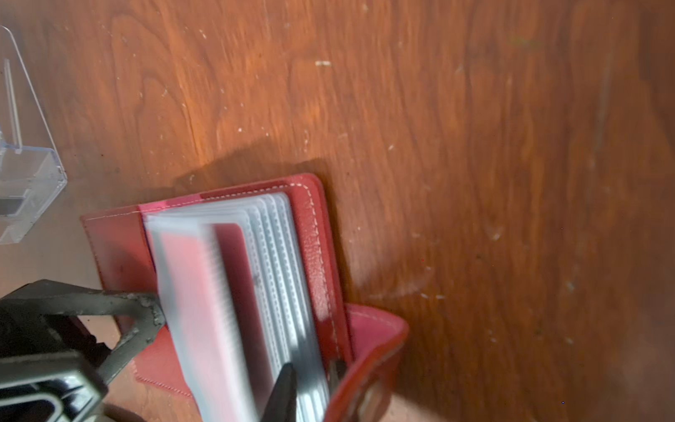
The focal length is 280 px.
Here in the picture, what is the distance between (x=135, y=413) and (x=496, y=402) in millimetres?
271

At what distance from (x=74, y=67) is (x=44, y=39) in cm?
3.7

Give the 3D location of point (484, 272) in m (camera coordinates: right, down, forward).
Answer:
(0.036, 0.014, 0.073)

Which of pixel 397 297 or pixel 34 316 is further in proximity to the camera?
pixel 34 316

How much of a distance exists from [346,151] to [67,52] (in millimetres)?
178

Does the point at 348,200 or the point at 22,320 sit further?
the point at 22,320

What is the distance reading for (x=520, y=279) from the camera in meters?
0.069

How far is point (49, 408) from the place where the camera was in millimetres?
88

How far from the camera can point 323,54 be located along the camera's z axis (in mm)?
79

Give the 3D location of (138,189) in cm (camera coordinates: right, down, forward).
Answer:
(-10.6, -1.1, 14.0)

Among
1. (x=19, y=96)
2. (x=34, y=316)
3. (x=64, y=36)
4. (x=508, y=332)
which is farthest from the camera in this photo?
(x=19, y=96)

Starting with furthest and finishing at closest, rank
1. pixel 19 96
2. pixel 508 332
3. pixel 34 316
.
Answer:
pixel 19 96 > pixel 34 316 > pixel 508 332

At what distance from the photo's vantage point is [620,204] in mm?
59

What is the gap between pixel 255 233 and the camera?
8.5 centimetres

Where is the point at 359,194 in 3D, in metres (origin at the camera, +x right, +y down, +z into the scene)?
(0.006, -0.004, 0.083)

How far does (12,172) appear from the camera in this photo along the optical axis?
181 mm

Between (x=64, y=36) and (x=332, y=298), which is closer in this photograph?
(x=332, y=298)

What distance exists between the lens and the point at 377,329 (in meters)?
0.087

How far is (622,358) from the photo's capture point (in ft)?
0.210

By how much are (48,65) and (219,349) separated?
0.651 ft

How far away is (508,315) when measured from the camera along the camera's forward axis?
7.2 cm

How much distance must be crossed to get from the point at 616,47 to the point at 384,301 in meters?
0.071

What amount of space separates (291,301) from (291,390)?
0.023 m
